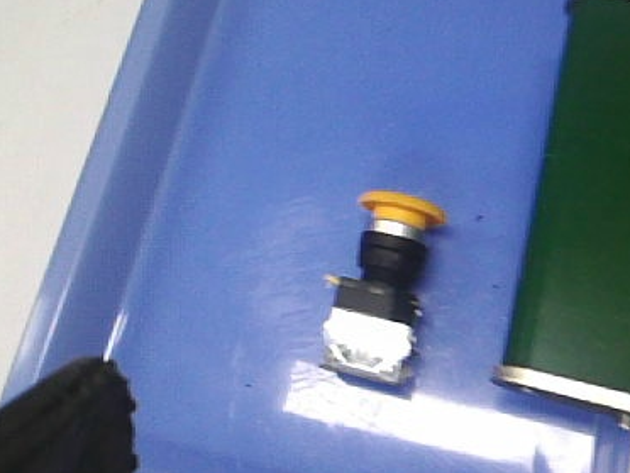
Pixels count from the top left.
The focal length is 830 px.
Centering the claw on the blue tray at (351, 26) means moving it 1.9 centimeters left and 1.5 centimeters up.
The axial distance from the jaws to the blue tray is 32.7 centimeters.
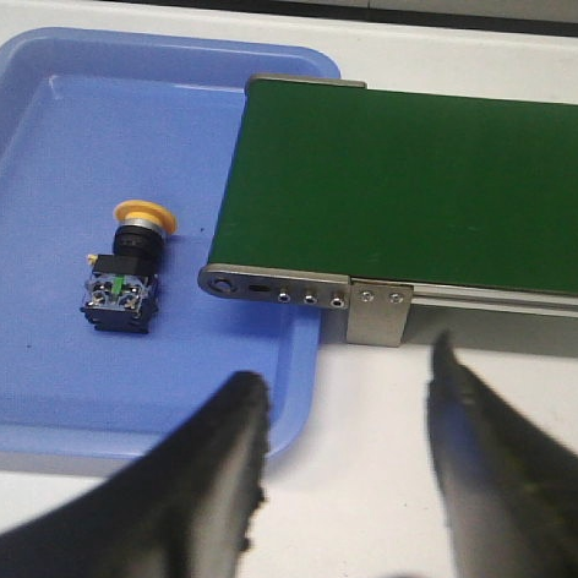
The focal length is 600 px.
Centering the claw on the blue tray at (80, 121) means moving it 19.7 centimeters left and 1.5 centimeters up.
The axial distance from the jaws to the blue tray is 37.6 centimeters.
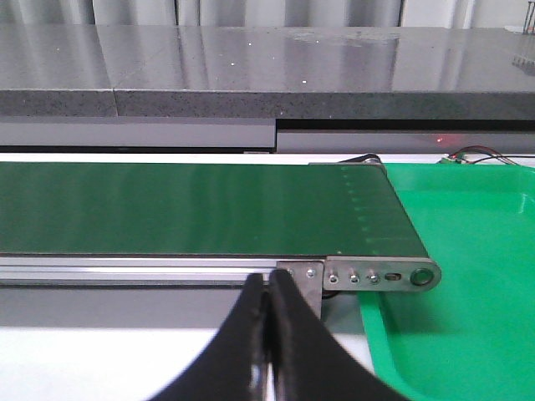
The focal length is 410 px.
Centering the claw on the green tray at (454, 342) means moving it 13.8 centimeters right and 14.1 centimeters down.
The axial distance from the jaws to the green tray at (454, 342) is 14.7 centimeters.
